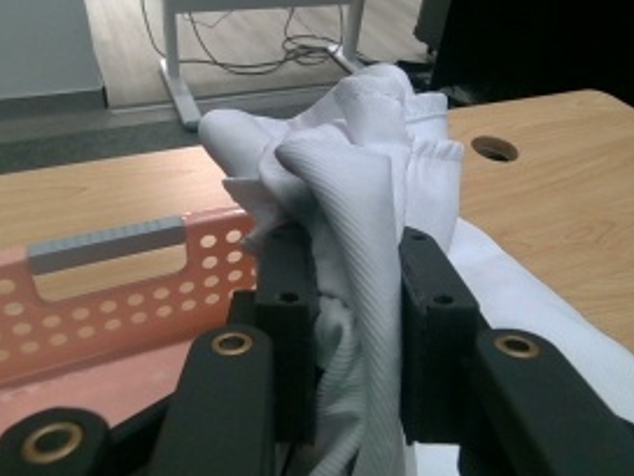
distant one of the point at x=66, y=278, the point at x=73, y=320:
the point at x=66, y=278
the point at x=318, y=176 vs the slot handle located at x=108, y=243 nearer camera:
the point at x=318, y=176
the slot handle located at x=108, y=243 distance from the point at x=318, y=176:
7.9 in
distance camera to the point at x=243, y=234:
11.6 in
less depth (the point at x=425, y=437 vs the point at x=593, y=283):
the point at x=425, y=437
depth reading for the point at x=334, y=386:
3.4 in
spatial distance the point at x=425, y=437 to the point at x=593, y=283:
14.6 in
